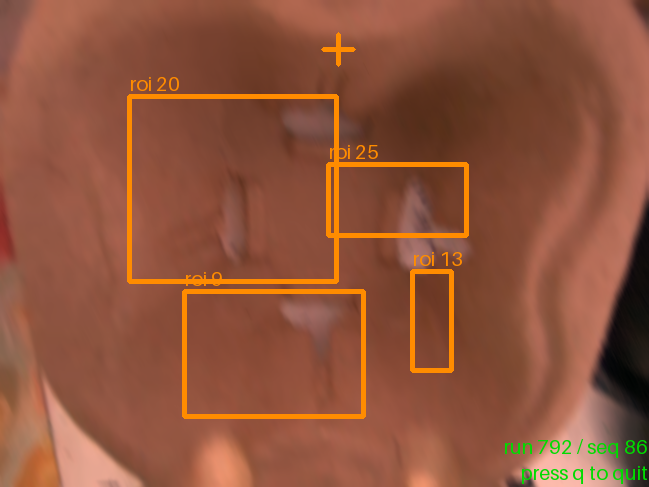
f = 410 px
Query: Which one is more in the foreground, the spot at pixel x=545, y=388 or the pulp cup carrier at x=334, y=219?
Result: the spot at pixel x=545, y=388
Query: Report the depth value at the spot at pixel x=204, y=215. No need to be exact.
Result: 4 inches
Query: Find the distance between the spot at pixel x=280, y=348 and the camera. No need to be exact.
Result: 4 inches
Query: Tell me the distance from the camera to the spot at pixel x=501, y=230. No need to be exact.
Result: 3 inches
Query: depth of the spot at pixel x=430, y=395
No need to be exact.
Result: 4 inches
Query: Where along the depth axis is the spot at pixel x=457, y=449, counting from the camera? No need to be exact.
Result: 4 inches
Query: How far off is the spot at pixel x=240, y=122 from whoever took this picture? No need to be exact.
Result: 4 inches
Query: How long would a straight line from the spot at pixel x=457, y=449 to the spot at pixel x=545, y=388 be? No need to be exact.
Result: 1 inch
